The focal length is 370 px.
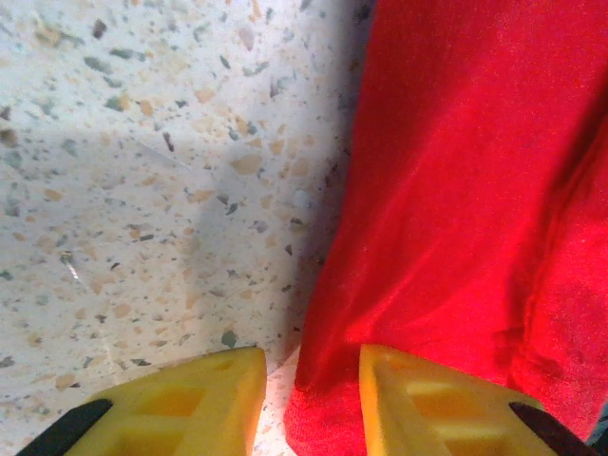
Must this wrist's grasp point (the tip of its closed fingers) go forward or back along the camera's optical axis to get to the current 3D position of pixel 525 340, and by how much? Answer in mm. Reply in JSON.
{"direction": "forward", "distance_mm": 22}

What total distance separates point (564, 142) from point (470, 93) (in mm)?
36

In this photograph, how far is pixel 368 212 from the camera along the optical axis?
7.1 cm

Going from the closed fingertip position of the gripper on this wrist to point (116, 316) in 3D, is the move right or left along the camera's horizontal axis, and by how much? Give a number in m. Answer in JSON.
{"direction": "left", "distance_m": 0.037}

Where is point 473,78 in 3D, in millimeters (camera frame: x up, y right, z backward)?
(27, 31, -67)

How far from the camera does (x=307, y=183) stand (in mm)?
73

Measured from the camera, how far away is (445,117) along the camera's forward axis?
0.221 feet

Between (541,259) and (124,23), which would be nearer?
(124,23)

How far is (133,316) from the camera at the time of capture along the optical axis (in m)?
0.071

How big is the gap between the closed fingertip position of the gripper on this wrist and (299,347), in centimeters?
0.5

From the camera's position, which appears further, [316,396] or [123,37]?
[316,396]

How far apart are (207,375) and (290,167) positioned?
44 mm

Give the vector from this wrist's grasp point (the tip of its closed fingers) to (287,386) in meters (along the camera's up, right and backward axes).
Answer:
(-0.008, -0.006, -0.005)

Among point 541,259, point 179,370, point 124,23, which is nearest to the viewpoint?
point 124,23

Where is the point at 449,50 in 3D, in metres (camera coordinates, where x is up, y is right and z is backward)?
(0.030, 0.025, -0.062)

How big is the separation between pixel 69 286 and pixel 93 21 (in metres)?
0.042

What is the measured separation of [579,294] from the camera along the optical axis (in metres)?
0.104

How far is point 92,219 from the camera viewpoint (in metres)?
0.060

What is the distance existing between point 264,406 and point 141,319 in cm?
4.5

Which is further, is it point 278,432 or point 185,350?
point 278,432

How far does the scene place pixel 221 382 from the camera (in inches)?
2.75

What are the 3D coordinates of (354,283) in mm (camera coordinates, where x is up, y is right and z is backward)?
(-12, 11, -78)

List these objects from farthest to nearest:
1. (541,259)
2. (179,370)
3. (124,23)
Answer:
(541,259) > (179,370) > (124,23)

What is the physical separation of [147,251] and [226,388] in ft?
0.094

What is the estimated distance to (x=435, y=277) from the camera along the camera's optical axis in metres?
0.090

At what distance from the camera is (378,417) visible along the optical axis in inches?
2.72

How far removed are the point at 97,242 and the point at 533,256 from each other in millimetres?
108
